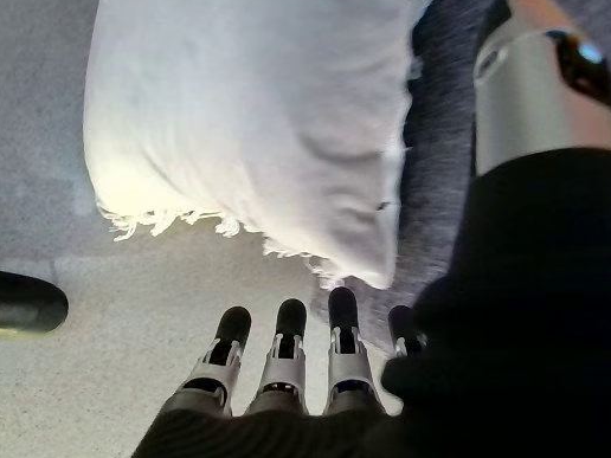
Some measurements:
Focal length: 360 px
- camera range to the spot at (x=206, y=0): 21.8cm.
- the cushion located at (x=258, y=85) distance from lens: 20.3cm.
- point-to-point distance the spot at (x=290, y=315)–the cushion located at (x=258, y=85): 13.0cm.
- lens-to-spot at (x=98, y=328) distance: 43.9cm.
